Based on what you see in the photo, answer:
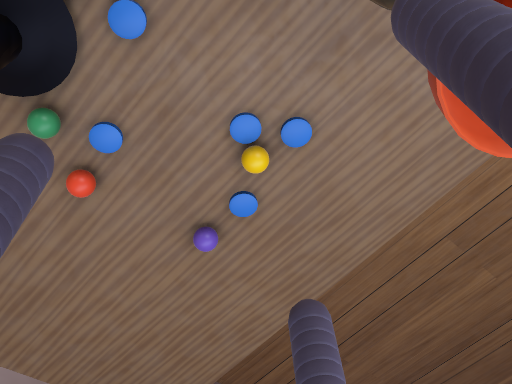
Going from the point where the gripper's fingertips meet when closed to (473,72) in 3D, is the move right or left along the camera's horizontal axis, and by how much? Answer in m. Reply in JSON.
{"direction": "right", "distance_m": 0.037}

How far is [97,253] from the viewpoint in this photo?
0.710 metres

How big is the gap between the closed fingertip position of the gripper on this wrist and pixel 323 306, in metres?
0.063

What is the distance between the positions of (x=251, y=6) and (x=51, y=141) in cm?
32.3

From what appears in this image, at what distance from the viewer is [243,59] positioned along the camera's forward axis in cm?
55.9

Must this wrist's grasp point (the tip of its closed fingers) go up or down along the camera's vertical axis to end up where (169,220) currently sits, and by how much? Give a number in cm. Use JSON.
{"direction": "down", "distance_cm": 5.0}

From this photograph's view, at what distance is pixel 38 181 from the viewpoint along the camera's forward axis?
11.7 centimetres

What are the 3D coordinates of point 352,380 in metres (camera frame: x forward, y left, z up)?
(2.252, -0.498, -0.973)

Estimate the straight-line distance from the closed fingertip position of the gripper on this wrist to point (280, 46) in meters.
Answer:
0.451

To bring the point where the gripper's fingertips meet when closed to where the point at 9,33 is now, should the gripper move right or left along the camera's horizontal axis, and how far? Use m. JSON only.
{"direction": "left", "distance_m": 0.260}

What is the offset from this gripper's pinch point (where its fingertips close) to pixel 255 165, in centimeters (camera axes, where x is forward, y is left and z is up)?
(46.1, -0.1, 3.1)

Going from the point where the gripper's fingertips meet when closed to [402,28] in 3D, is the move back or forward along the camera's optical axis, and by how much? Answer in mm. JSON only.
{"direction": "back", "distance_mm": 41}

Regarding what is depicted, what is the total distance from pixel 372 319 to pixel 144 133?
169.7 centimetres

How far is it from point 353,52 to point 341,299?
4.979 ft

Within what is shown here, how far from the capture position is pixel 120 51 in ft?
1.774

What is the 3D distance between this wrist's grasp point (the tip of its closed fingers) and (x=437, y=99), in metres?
0.123

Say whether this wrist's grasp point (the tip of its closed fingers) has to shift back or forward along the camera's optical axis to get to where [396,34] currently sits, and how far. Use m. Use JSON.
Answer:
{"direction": "back", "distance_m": 0.035}

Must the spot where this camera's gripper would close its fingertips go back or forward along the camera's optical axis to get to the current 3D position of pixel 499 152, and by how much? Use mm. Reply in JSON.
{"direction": "forward", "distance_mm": 86}

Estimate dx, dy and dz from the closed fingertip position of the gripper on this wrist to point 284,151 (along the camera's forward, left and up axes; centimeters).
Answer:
(49.6, -4.3, 5.4)

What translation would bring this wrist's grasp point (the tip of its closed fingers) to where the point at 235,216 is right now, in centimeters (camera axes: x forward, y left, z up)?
(55.2, 3.1, -4.4)
